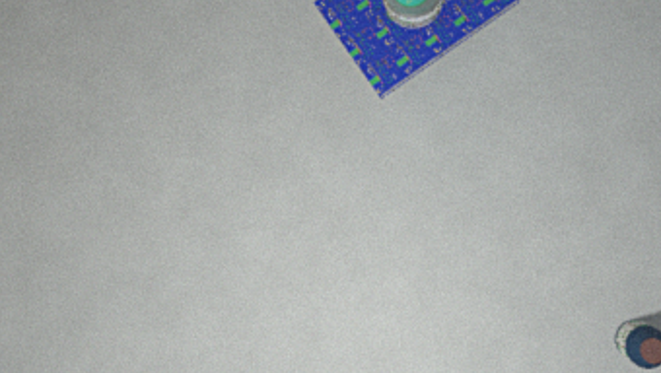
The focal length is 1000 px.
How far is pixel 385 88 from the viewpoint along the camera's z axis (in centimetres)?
141.5

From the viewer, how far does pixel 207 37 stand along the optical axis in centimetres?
148.7

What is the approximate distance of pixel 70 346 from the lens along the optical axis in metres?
1.492

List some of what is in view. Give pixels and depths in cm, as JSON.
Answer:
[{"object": "book", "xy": [455, 22], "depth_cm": 140.6}]

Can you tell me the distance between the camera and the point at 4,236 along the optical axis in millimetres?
1514

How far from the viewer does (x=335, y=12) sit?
1431 mm
